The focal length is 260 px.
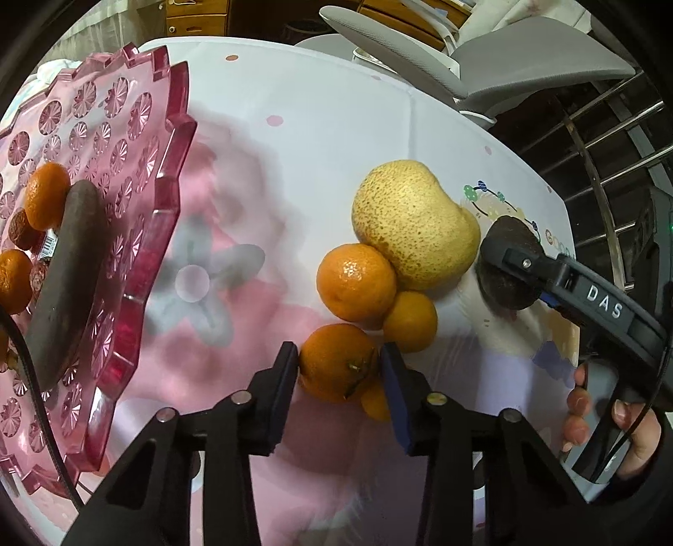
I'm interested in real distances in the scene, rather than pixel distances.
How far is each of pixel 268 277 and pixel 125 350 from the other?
9.3cm

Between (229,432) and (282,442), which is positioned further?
(282,442)

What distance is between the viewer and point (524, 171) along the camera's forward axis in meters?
0.253

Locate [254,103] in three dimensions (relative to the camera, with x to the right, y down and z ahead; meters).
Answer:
(-0.063, -0.143, 0.160)

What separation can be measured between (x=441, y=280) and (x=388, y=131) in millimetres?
146

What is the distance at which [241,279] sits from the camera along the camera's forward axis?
0.137m

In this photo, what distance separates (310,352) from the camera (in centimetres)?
11.7

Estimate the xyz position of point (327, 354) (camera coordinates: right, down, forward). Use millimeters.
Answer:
(-3, 31, 113)

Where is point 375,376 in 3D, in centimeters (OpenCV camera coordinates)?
(2.0, 4.4, 11.9)

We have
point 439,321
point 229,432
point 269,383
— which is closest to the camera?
point 229,432

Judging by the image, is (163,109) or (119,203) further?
(119,203)

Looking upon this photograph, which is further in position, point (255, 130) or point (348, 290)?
point (255, 130)

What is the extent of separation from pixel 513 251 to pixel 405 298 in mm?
74

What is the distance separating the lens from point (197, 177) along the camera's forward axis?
13.9 cm

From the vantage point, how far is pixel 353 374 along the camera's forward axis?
0.361 feet

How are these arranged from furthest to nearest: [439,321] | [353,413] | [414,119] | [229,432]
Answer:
[414,119]
[439,321]
[353,413]
[229,432]

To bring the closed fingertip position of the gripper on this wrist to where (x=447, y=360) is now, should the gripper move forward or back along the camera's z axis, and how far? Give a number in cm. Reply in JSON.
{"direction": "forward", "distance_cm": 3.3}

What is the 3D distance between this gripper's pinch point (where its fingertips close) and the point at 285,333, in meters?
0.029

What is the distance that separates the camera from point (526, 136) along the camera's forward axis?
0.518 m

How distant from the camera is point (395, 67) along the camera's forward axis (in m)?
0.249

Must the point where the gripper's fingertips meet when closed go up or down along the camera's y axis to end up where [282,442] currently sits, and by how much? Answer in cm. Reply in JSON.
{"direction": "down", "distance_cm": 5.4}

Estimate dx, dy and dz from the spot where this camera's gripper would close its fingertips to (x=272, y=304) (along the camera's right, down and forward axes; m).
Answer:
(-0.034, -0.024, 0.009)

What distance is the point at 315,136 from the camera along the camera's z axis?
0.167 meters

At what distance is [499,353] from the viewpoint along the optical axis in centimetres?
17.9

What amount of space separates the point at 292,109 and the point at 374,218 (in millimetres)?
131

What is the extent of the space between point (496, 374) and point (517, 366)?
0.115 feet

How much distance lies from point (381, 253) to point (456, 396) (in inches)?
4.82
